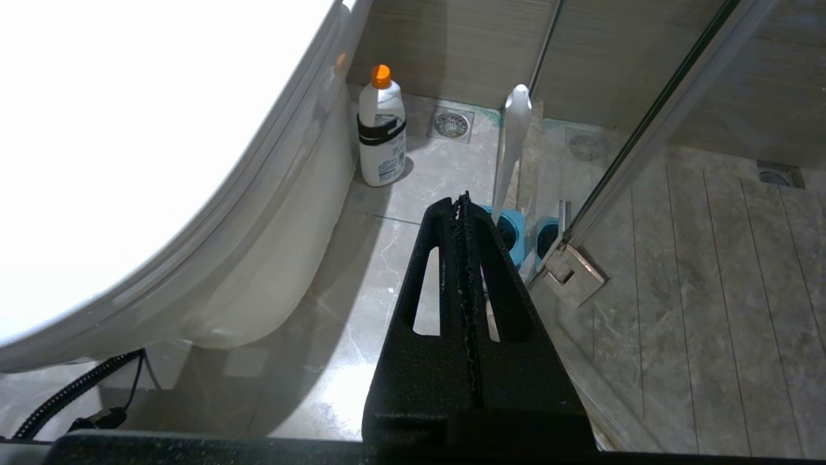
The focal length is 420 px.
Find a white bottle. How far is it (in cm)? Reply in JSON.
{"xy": [381, 132], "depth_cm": 71.0}
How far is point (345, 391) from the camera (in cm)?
65.5
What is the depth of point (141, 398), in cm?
64.2
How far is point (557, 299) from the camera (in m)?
0.524
